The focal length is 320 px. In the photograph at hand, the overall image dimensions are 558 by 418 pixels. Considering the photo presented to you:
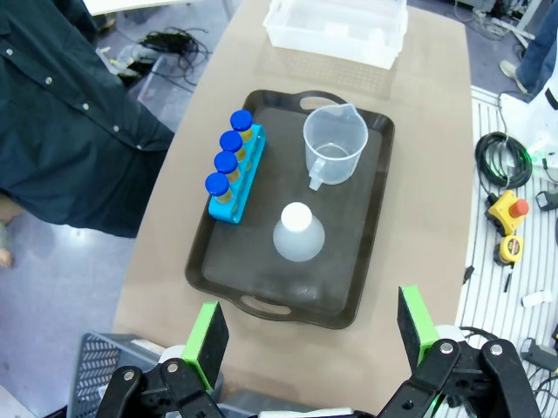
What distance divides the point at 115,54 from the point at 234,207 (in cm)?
213.3

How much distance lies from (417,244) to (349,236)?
12.4cm

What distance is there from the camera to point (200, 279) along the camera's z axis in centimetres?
51.8

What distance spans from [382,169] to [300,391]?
40.8 centimetres

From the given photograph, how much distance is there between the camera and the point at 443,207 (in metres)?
0.53

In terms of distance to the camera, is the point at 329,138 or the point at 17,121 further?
the point at 329,138

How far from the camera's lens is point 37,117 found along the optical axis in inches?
15.60

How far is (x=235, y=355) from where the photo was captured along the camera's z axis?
0.49 metres

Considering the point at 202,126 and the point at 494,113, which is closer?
the point at 202,126

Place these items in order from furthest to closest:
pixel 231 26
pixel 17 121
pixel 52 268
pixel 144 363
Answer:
pixel 52 268 → pixel 231 26 → pixel 144 363 → pixel 17 121

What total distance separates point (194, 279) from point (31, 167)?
0.35 metres

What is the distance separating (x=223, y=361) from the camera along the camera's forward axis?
1.608ft

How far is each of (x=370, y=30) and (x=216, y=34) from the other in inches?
61.09

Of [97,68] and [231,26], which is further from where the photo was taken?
[231,26]

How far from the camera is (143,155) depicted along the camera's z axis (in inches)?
26.98

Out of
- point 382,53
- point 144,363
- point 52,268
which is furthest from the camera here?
point 52,268

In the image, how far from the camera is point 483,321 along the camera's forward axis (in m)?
0.58

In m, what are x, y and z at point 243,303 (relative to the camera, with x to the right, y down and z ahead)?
(-0.058, 0.143, 0.488)

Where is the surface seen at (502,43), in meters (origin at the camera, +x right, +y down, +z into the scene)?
(1.626, -1.251, 1.654)

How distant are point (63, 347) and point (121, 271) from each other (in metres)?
0.65

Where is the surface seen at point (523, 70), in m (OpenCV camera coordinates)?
(1.529, -0.905, 1.411)

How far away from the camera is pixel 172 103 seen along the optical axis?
1.71 meters

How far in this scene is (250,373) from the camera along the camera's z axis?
19.01 inches
